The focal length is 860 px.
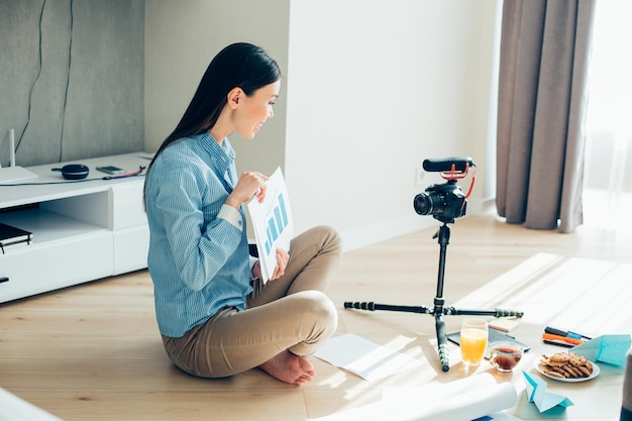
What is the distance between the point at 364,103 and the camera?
3520 mm

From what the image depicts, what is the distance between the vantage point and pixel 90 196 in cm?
303

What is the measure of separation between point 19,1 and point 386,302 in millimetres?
1663

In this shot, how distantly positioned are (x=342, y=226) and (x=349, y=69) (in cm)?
65

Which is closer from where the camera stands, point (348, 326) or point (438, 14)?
point (348, 326)

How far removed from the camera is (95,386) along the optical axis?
2.21 metres

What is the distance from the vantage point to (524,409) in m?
2.13

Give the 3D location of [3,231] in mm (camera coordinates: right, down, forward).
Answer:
(-1016, 69, 2783)

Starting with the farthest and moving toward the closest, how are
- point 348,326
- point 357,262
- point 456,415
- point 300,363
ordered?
point 357,262, point 348,326, point 300,363, point 456,415

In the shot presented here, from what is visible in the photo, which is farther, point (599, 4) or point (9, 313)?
point (599, 4)

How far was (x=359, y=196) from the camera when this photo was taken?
11.8 feet

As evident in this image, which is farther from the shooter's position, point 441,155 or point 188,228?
point 441,155

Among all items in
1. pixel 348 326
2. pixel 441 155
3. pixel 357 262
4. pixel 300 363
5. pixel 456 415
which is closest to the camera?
pixel 456 415

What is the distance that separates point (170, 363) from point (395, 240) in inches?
63.2

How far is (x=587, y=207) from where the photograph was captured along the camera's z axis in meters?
4.09

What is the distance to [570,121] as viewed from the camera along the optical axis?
3857 millimetres

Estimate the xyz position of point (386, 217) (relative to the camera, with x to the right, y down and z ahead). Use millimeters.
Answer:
(310, 31, 3779)

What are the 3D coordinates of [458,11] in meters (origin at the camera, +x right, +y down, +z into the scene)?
(0.66, -0.91, 3.93)

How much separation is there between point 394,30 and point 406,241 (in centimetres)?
91

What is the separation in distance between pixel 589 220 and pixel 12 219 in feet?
8.64

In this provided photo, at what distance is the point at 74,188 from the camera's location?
9.52 ft

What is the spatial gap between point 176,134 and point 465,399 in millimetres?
955

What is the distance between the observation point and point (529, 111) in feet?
13.0
